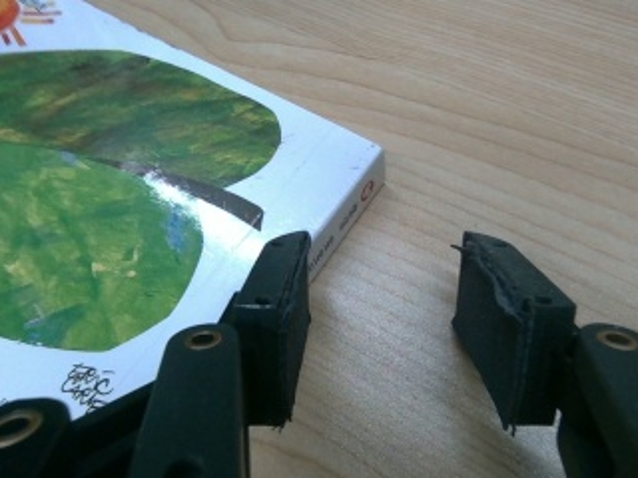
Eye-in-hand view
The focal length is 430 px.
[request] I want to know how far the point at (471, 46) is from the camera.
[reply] The depth is 15.3 cm.
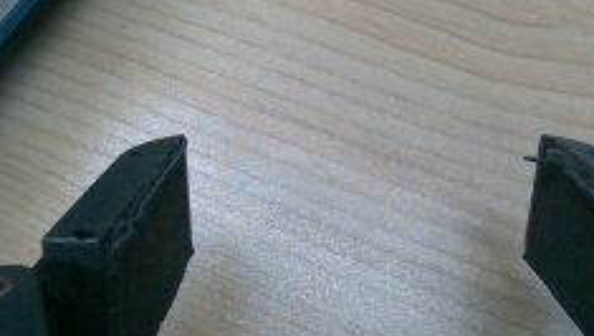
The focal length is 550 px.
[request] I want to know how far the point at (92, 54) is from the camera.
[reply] The depth is 14.2 cm.
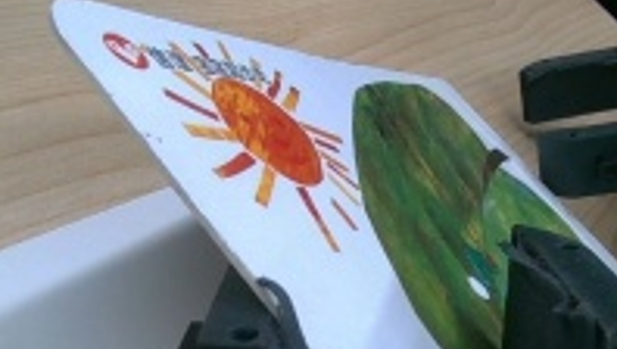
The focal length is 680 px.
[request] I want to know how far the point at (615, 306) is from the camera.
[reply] The depth is 7.9 cm.
